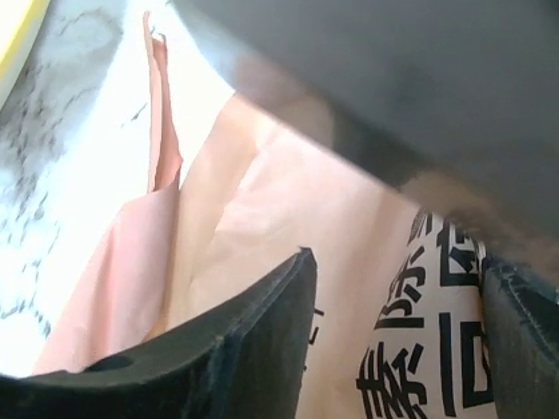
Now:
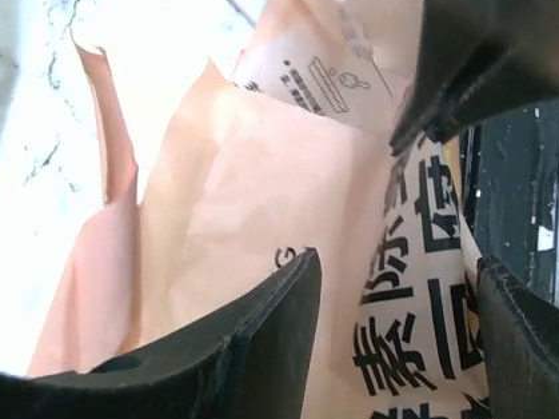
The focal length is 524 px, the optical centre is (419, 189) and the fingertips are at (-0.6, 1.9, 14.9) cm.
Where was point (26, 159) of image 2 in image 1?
[116, 116]
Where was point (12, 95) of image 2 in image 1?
[113, 57]
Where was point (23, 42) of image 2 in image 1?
[127, 13]
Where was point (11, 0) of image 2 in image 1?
out of view
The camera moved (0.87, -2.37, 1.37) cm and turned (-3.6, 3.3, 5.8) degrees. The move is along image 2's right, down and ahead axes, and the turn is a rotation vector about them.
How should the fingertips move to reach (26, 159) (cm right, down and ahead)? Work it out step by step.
In image 1: (116, 116)
Lens distortion: small
Without the rotation = (116, 116) rotated by (3.6, -3.3, -5.8) degrees = (63, 113)
Shift in y = 113 - 159 = -46 px
Pixels from centre = 113 - 189 = -76 px
Depth = (focal length * move down - pixels from centre * move ahead) / shift = (524 * (-2.37) - (-76) * 1.37) / (-46) = (-1241.88 - (-104.12)) / (-46) = -1137.76 / (-46) = 24.7 cm
Right of the camera: about -18.8 cm
Down from the camera: about -1.4 cm
Offset = (right, down, depth) - fingertips = (-18.8, -1.4, 24.7) - (-0.6, 1.9, 14.9) = (-18.2, -3.3, 9.8) cm
Is that point where the fingertips would close? no
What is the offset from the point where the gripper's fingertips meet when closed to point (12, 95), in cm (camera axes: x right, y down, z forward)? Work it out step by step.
In image 1: (113, 57)
Lens distortion: small
Without the rotation = (113, 57) rotated by (3.6, -3.3, -5.8) degrees = (51, 51)
Shift in y = 51 - 95 = -44 px
Pixels from centre = 51 - 189 = -138 px
Depth = (focal length * move down - pixels from centre * move ahead) / shift = (524 * (-2.37) - (-138) * 1.37) / (-44) = (-1241.88 - (-189.06)) / (-44) = -1052.82 / (-44) = 23.9 cm
Right of the camera: about -18.8 cm
Down from the camera: about -4.3 cm
Offset = (right, down, depth) - fingertips = (-18.8, -4.3, 23.9) - (-0.6, 1.9, 14.9) = (-18.2, -6.2, 9.0) cm
Is that point where the fingertips would close? no
